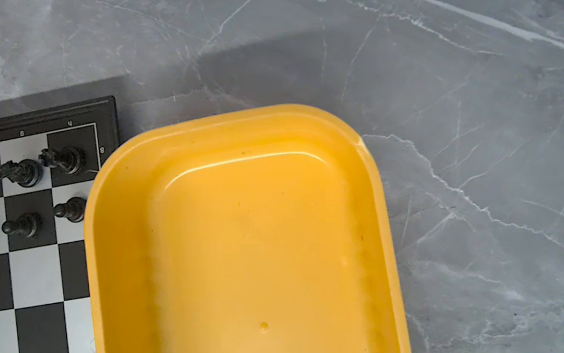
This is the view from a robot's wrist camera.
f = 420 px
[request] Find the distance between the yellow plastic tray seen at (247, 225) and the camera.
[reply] 11.2in.
